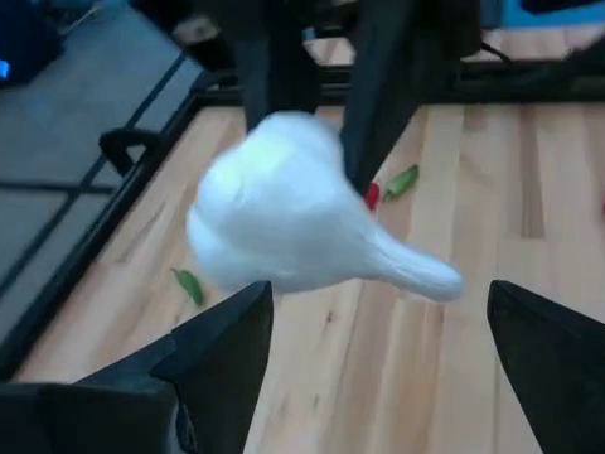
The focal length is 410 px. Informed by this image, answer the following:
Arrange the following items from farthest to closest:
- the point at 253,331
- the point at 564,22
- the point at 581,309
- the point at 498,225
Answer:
1. the point at 564,22
2. the point at 498,225
3. the point at 581,309
4. the point at 253,331

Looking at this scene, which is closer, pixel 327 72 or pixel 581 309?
pixel 581 309

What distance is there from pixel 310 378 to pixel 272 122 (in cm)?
27.7

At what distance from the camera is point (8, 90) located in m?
2.986

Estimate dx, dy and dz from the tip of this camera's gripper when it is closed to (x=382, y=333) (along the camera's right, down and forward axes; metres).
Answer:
(0.050, 0.074, 0.246)

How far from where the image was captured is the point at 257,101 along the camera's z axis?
0.138m

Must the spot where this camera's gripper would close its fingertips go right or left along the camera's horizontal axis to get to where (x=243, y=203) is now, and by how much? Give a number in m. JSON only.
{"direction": "left", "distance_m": 0.035}

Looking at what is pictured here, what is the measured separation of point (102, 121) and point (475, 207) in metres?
2.488

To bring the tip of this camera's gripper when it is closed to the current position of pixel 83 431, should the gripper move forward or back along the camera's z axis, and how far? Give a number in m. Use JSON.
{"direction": "back", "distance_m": 0.064}

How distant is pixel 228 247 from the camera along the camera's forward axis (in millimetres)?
107

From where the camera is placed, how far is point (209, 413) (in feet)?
0.234

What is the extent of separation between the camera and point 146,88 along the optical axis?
8.407 ft

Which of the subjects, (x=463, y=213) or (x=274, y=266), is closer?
(x=274, y=266)

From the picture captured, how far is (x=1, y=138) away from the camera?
259.0 cm

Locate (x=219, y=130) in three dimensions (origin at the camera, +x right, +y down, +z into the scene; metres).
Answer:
(-0.118, -0.140, 0.608)

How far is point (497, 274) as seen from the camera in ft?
1.175

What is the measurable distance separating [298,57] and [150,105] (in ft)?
8.254

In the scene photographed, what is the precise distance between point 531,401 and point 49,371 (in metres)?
0.460

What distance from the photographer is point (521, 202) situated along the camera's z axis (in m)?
0.399

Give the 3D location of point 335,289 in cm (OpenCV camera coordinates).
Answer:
(3.3, 6.0, 39.4)

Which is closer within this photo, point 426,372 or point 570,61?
point 426,372

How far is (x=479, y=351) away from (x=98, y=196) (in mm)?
2033

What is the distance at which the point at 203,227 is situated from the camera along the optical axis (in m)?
0.108

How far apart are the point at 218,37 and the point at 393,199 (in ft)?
0.967

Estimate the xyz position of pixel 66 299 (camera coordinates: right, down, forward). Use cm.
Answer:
(-25.9, 8.0, 47.4)

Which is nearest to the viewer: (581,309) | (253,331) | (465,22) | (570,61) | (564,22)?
(253,331)

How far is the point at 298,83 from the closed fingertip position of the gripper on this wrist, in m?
0.091
